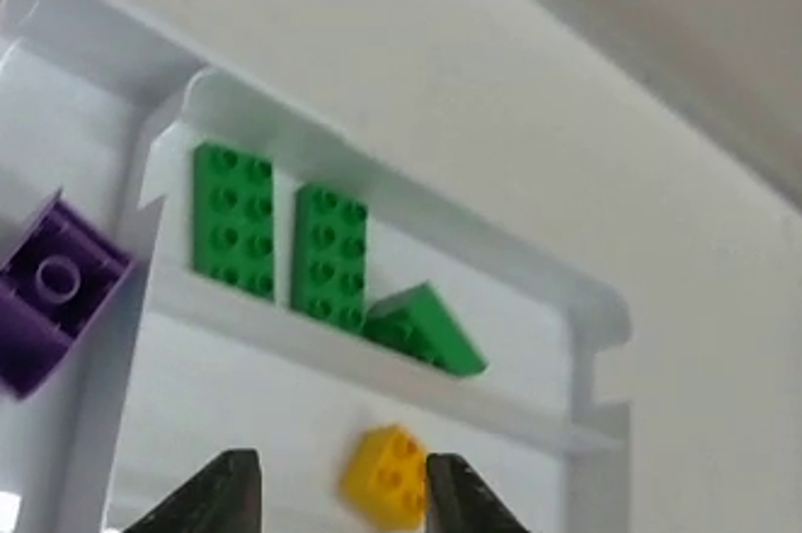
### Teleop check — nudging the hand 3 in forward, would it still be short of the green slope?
yes

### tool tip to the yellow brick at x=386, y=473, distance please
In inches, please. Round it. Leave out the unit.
9

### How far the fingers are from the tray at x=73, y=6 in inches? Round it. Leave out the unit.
9

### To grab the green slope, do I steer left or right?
right

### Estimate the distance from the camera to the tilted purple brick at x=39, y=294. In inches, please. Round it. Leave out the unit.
11

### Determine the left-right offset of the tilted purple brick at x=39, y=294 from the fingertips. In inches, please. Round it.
left: 4

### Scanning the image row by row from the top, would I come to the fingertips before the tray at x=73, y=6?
no

